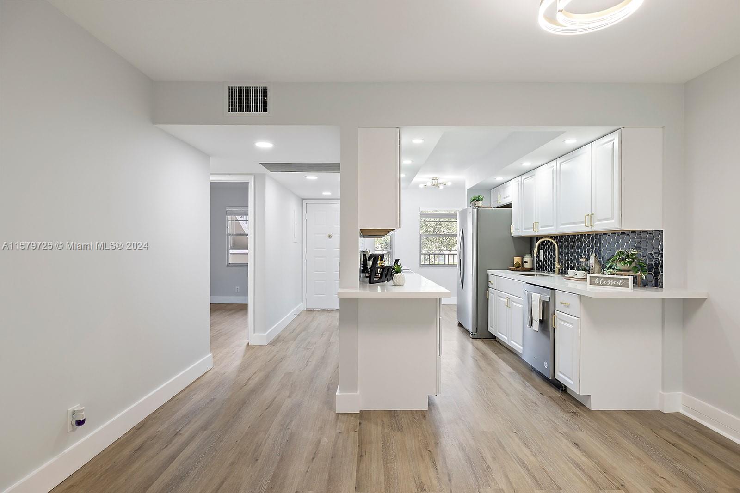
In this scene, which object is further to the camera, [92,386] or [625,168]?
[625,168]

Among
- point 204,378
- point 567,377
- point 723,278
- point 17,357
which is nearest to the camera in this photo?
point 17,357

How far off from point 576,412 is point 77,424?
10.6ft

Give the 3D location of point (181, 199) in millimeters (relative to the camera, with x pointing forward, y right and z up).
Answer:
(3156, -1632, 405)

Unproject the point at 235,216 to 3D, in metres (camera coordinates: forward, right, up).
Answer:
(7.99, -2.96, 0.67)

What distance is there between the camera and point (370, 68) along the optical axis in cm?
256

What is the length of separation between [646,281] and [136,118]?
13.7 ft

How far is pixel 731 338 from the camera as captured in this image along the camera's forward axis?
2408 millimetres

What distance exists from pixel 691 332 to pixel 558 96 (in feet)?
6.60

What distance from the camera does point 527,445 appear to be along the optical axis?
2254 millimetres

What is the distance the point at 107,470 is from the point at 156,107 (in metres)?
2.40

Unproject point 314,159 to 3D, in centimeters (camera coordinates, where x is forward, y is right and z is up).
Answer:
(377, -57, 91)

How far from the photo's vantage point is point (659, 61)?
2443mm

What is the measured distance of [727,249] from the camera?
2.44 metres

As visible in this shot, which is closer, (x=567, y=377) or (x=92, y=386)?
(x=92, y=386)

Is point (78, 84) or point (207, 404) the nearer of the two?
point (78, 84)

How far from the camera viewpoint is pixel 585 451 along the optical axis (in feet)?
7.21

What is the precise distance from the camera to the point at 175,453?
2180 mm

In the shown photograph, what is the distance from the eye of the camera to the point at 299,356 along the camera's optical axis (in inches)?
160

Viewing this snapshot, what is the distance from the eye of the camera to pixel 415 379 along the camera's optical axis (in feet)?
9.02

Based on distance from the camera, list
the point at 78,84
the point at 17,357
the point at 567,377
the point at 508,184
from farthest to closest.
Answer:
the point at 508,184 > the point at 567,377 > the point at 78,84 > the point at 17,357

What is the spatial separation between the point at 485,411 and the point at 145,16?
332 cm

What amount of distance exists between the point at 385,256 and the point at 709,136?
5.22 m
